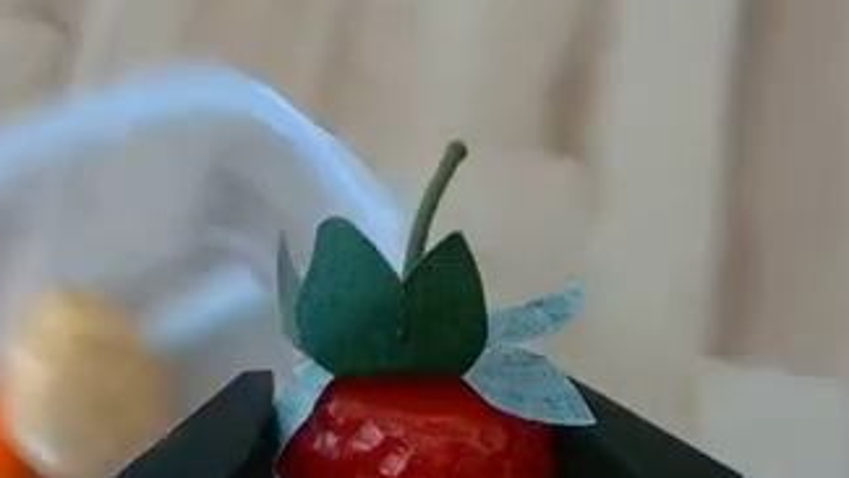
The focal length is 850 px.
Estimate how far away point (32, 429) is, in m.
0.218
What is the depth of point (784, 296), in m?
0.252
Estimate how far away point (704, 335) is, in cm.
25.1
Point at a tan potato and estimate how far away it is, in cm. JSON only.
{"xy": [87, 416], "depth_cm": 21.7}
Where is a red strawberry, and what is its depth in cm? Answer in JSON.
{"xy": [414, 468], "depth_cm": 8.6}
